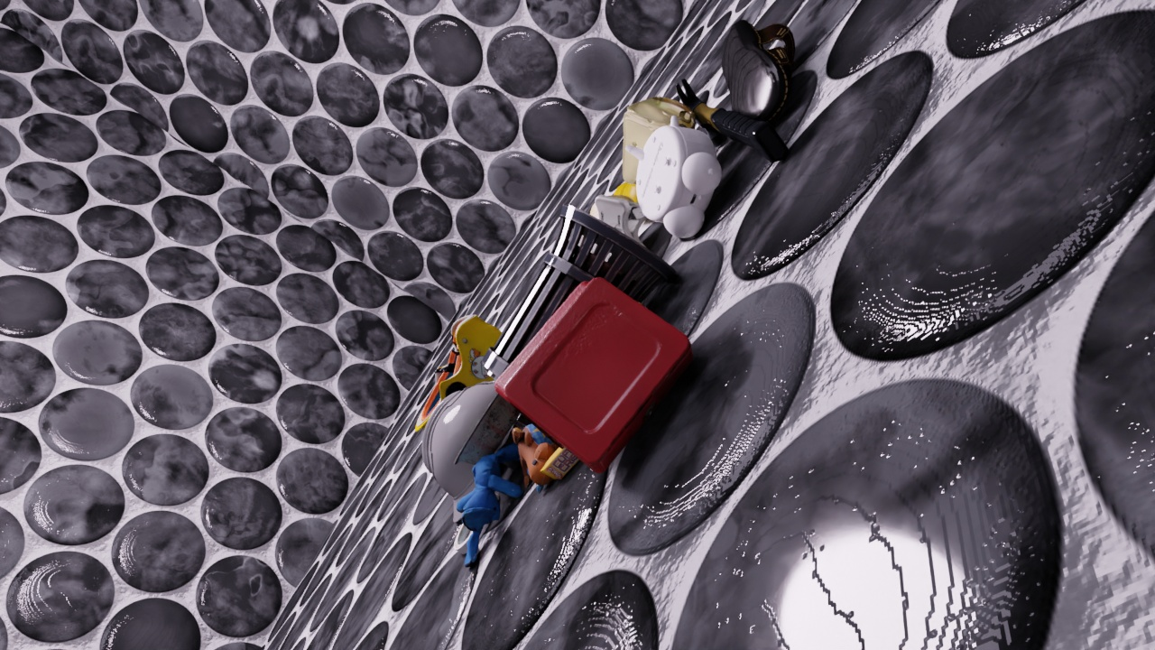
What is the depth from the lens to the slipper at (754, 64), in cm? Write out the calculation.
Edges: (766, 26), (765, 121)
Physical size across the view: about 12.9 cm
Size in pixels = sqrt((766 - 765)^2 + (121 - 26)^2) = 95 px
Focal length: about 830 px
Distance = focal length * physical size / size in pixels = 830 * 12.9 / 95 = 112.7 cm
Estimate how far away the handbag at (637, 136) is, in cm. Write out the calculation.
Edges: (622, 178), (692, 113)
Physical size across the view: about 13.9 cm
Size in pixels = sqrt((692 - 622)^2 + (178 - 113)^2) = 96 px
Distance = focal length * physical size / size in pixels = 830 * 13.9 / 96 = 120.2 cm
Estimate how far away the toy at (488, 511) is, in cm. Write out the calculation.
Edges: (515, 444), (466, 566)
Physical size across the view: about 16.9 cm
Size in pixels = sqrt((515 - 466)^2 + (566 - 444)^2) = 131 px
Distance = focal length * physical size / size in pixels = 830 * 16.9 / 131 = 107.1 cm
